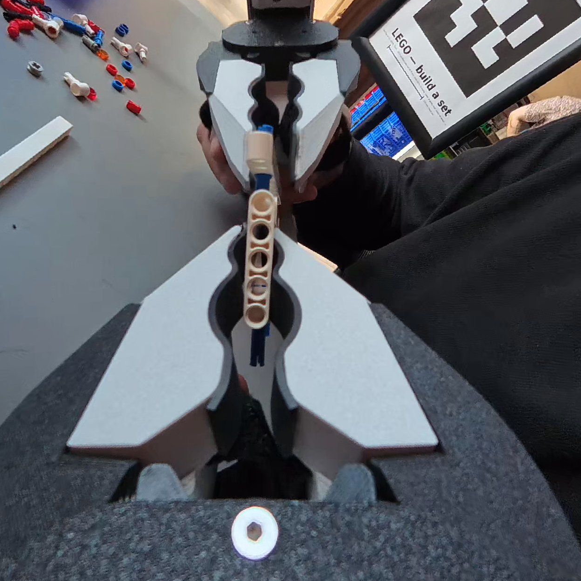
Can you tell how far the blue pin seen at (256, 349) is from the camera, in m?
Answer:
about 0.12 m
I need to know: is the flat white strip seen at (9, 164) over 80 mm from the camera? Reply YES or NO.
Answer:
YES
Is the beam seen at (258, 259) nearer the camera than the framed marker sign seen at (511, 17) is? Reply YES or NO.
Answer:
YES
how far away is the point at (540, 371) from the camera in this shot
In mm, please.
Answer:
about 270 mm
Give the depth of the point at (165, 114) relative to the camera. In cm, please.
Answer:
about 28 cm
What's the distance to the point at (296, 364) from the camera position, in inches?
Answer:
about 3 in
